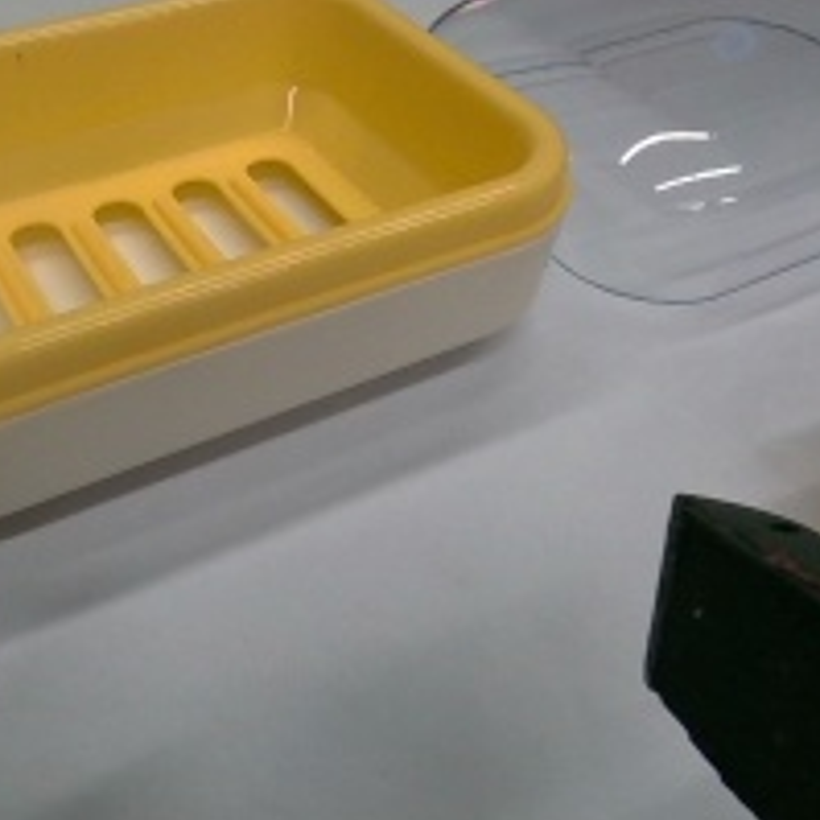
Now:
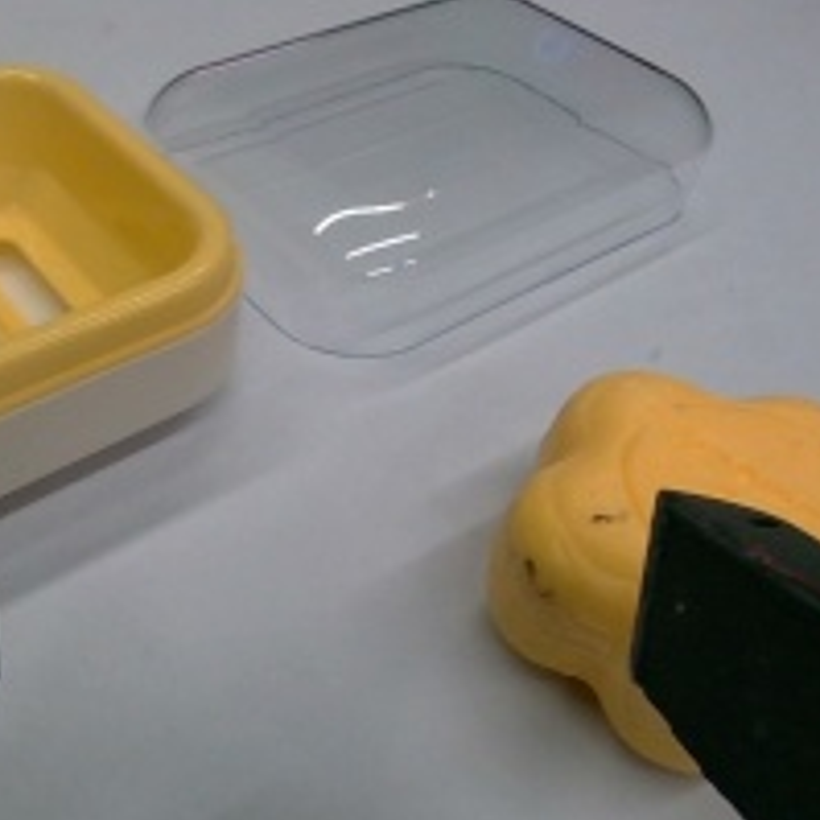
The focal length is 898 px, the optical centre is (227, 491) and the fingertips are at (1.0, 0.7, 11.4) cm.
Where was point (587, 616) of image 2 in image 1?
out of view
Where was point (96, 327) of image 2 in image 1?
[394, 236]
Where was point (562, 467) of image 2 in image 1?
out of view
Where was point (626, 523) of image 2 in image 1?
out of view
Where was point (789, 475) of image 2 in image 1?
out of view
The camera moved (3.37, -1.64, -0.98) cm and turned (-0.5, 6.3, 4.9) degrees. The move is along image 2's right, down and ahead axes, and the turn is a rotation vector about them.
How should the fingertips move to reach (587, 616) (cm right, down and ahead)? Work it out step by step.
Same point in image 1: out of view, so can't triangulate
Depth by eye ~ 12.6 cm
Right of the camera = (x - centre x) * depth / focal length = (587 - 227) * 12.6 / 898 = 5.1 cm
Down from the camera = (y - centre y) * depth / focal length = (616 - 491) * 12.6 / 898 = 1.8 cm
Offset = (right, down, depth) - fingertips = (5.1, 1.8, 12.6) - (1.0, 0.7, 11.4) = (4.1, 1.1, 1.2) cm
Between the fingers? maybe
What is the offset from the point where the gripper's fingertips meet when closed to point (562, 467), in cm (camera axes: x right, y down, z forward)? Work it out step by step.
Same point in image 1: out of view, so can't triangulate
Depth by eye ~ 13.5 cm
Right of the camera = (x - centre x) * depth / focal length = (562 - 227) * 13.5 / 898 = 5.0 cm
Down from the camera = (y - centre y) * depth / focal length = (467 - 491) * 13.5 / 898 = -0.4 cm
Offset = (right, down, depth) - fingertips = (5.0, -0.4, 13.5) - (1.0, 0.7, 11.4) = (4.0, -1.1, 2.1) cm
Between the fingers? no
